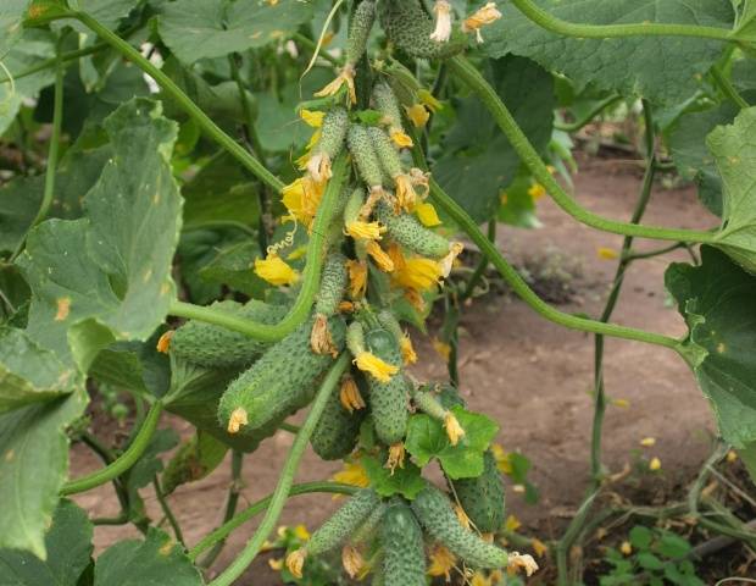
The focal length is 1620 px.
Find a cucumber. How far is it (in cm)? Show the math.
Location: (278, 381)
Endpoints: (223, 425), (343, 322)
Apparent span = sqrt((343 - 223)**2 + (425 - 322)**2) = 158 px
Actual span ~ 9.4 cm
Distance = focal length * actual span / apparent span = 1620 * 9.4 / 158 = 96.4 cm
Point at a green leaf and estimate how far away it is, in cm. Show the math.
Location: (111, 243)
Endpoints: (65, 355), (157, 104)
Apparent span = sqrt((157 - 65)**2 + (355 - 104)**2) = 267 px
Actual span ~ 15.3 cm
Distance = focal length * actual span / apparent span = 1620 * 15.3 / 267 = 92.8 cm
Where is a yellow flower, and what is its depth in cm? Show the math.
Location: (376, 366)
Endpoints: (355, 358), (393, 375)
Apparent span = sqrt((393 - 355)**2 + (375 - 358)**2) = 42 px
Actual span ~ 2.4 cm
Distance = focal length * actual span / apparent span = 1620 * 2.4 / 42 = 92.6 cm
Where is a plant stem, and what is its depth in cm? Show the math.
Location: (548, 178)
Endpoints: (448, 61), (711, 242)
Apparent span = sqrt((711 - 448)**2 + (242 - 61)**2) = 319 px
Actual span ~ 20.5 cm
Distance = focal length * actual span / apparent span = 1620 * 20.5 / 319 = 104.1 cm
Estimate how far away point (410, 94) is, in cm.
103.7
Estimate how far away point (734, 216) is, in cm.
107.1
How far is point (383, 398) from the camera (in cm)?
96.7
